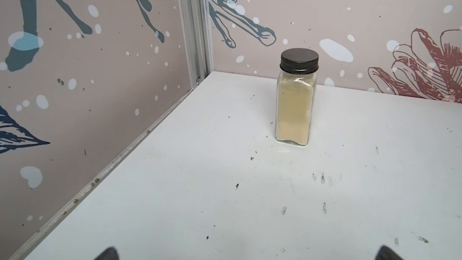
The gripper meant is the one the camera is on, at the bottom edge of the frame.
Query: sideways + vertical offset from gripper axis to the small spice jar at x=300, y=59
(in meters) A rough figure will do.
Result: 0.06 metres right / 0.01 metres up
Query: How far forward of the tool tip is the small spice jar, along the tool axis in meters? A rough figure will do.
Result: Roughly 0.21 metres
